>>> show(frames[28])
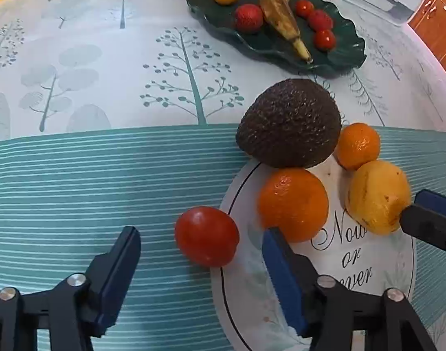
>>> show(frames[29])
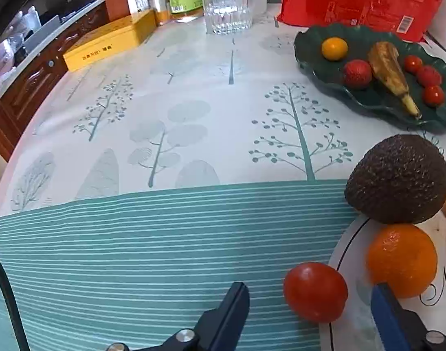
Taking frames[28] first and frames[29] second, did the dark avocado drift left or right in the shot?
right
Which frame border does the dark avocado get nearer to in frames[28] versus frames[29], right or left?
left
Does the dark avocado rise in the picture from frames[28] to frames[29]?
no
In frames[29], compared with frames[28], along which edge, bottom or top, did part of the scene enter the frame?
top
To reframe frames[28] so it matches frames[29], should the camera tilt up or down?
up
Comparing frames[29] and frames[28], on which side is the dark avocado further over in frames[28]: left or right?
left
